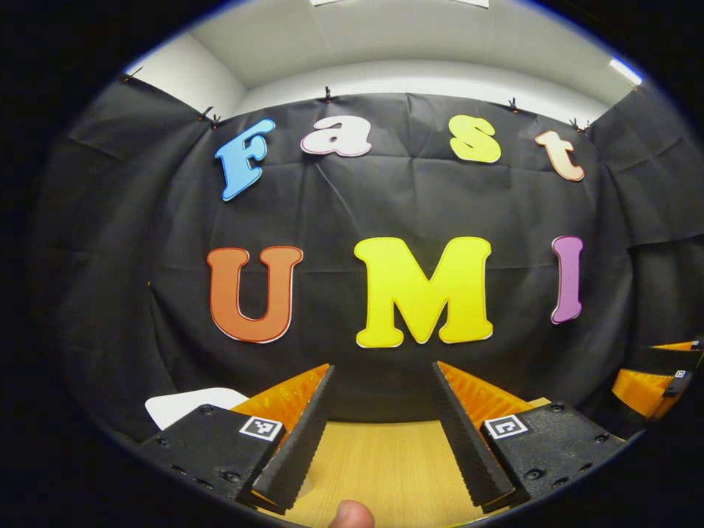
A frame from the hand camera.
What's the distance to the spot at <523, 162> from the camera position? No need to be exact. Spell it out.
=> fifty-eight centimetres
Does the spot at <340, 244> appear closer to the camera than the spot at <262, 144> in this picture? Answer yes or no.
=> yes
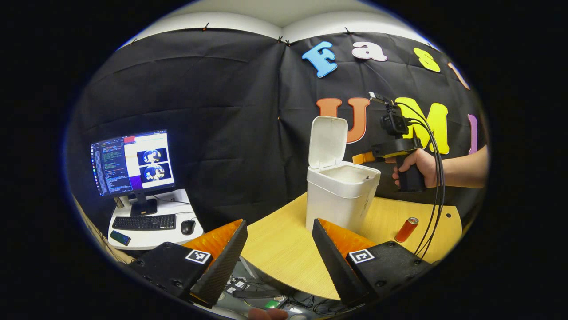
What's the distance to the spot at <283, 229> from the camera position? No need to be exact. Spell it out.
=> forty-nine centimetres
Does the spot at <347, 94> appear closer to the camera than the spot at <223, 174> in this picture? Answer yes or no.
=> yes
